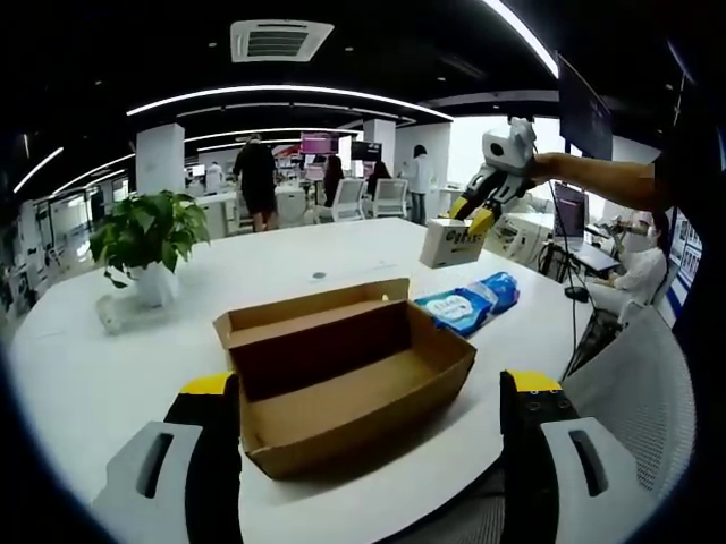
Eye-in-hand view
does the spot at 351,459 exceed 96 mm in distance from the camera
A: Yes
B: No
A
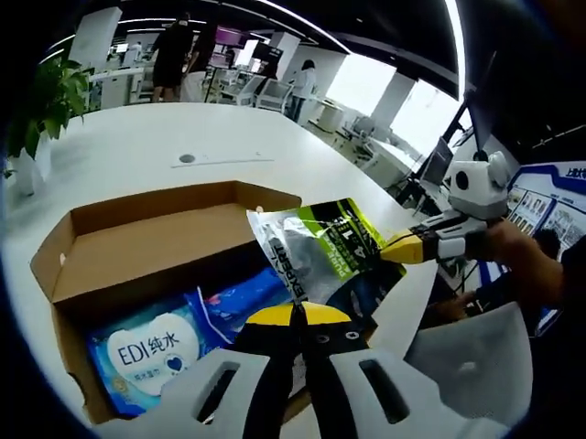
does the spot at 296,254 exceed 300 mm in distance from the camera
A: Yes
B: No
B
